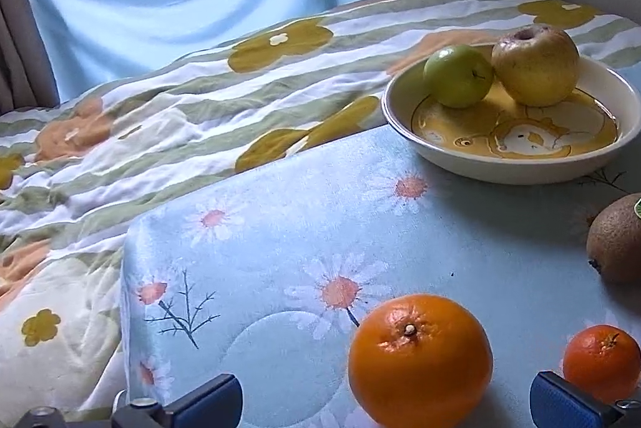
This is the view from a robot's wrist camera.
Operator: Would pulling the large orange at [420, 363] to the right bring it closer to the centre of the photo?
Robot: no
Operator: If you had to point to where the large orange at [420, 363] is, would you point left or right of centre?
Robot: right
